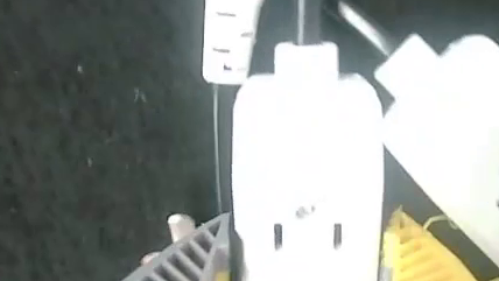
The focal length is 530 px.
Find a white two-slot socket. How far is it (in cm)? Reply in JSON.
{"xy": [494, 147], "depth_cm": 9.1}
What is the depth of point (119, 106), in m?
0.113
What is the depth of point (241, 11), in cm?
9.5
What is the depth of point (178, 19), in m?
0.107
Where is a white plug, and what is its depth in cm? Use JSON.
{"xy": [308, 123], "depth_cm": 9.9}
